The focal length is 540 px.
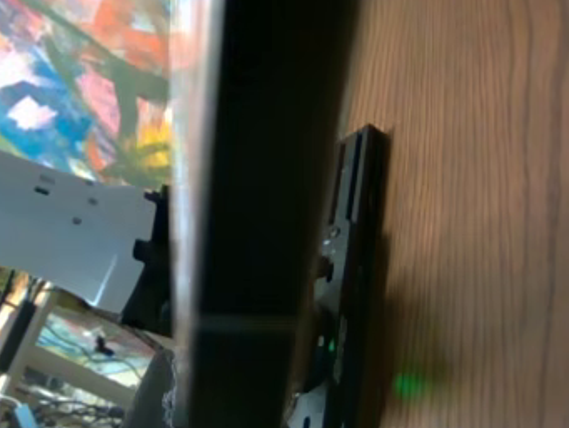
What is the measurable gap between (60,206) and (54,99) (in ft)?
3.118

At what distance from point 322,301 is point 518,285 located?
125 millimetres

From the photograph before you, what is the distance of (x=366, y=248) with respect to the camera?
1.399 feet

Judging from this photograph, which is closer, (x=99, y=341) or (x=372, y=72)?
(x=372, y=72)

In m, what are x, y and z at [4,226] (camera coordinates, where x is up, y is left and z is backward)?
(-0.007, 0.151, -0.271)

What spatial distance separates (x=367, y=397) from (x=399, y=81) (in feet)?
0.964

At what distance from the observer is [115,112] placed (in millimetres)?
1124

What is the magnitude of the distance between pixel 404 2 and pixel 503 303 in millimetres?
381

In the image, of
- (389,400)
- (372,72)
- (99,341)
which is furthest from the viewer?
(99,341)

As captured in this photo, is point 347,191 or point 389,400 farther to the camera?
point 347,191

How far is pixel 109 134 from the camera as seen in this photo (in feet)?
3.917

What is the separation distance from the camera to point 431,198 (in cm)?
41.4

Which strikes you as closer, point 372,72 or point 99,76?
point 372,72

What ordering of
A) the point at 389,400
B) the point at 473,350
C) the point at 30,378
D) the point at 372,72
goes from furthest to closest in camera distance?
the point at 30,378 > the point at 372,72 > the point at 389,400 > the point at 473,350

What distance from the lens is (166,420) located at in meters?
0.073

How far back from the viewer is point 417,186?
0.432m

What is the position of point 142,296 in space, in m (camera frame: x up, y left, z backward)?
(-0.046, 0.080, -0.297)

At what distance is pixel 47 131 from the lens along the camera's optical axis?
1223 millimetres

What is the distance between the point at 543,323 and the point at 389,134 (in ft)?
0.767

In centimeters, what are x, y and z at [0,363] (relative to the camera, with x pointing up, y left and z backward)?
(-38.4, 71.9, -128.8)

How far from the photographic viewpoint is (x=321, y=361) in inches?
14.46

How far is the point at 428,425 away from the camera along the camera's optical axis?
325mm

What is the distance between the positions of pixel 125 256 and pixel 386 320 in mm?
188
